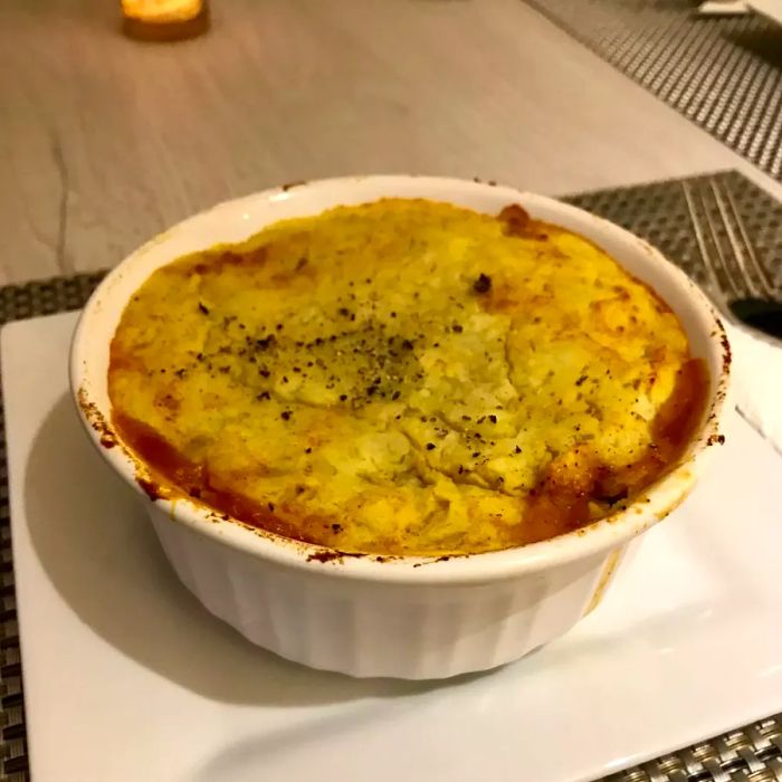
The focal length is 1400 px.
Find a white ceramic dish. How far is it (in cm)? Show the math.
Location: (406, 588)
Edges: (84, 418), (638, 534)
Apparent size = √((638 − 84)² + (534 − 418)²) = 566 px
Physical size ≈ 13.0 cm
Distance from the camera = focal length × physical size / apparent size = 1400 × 13.0 / 566 = 32.2 cm
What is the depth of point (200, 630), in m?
0.344
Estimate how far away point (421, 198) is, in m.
0.417
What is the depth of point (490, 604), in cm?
31.3
